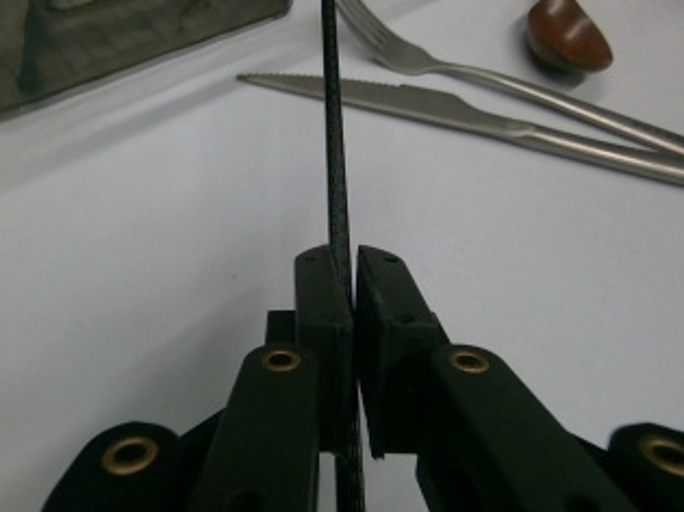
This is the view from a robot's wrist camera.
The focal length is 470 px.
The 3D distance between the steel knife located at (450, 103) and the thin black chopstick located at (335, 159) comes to 10.9 cm.
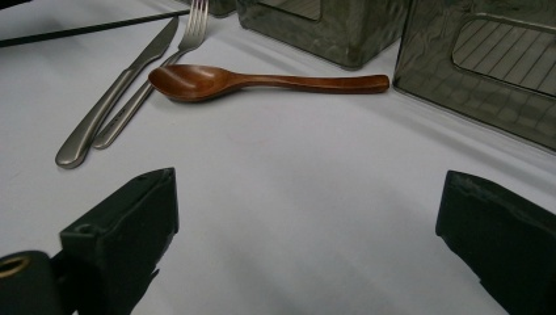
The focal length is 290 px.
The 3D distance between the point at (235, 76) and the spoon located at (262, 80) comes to 2.2 cm.
